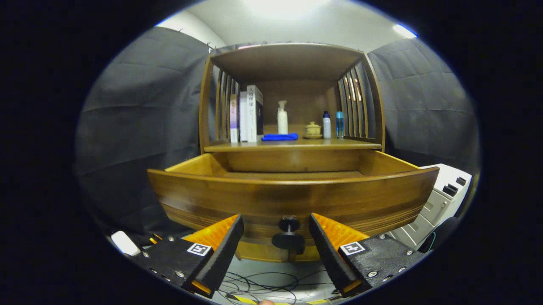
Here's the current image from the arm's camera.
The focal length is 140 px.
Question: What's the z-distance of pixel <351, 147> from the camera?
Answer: 334 mm, roughly.

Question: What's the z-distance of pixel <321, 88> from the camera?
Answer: 620 mm, roughly.

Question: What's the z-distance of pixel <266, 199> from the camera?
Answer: 166 mm, roughly.

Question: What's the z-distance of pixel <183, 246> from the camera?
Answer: 59 mm, roughly.

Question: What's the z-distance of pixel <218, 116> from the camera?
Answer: 459 mm, roughly.

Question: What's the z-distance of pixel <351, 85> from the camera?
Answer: 458 mm, roughly.

